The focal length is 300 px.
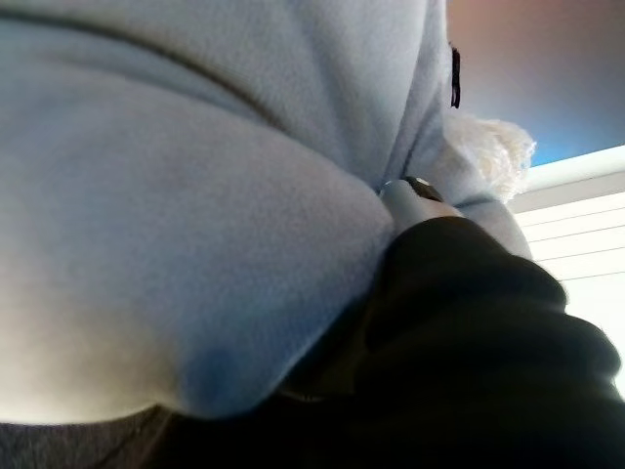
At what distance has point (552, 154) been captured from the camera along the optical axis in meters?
0.559

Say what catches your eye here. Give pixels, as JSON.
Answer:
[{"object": "cushion", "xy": [175, 194]}]

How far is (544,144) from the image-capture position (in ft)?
1.823
